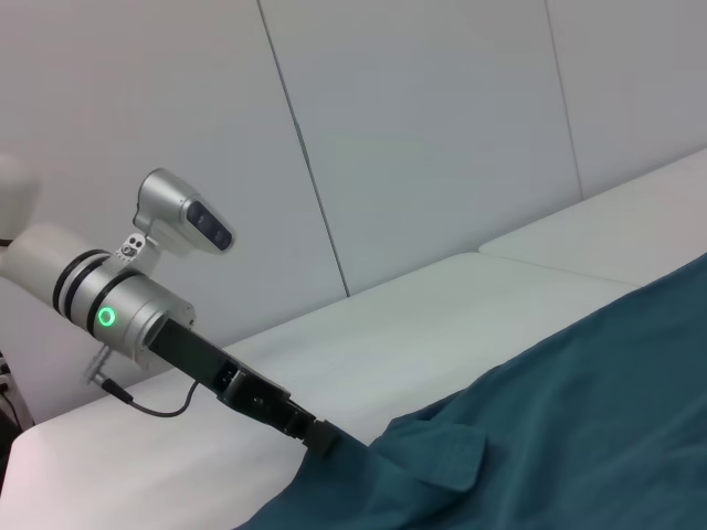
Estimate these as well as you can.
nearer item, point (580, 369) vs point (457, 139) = point (580, 369)
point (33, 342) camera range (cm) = 75.8
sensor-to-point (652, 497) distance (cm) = 35.4
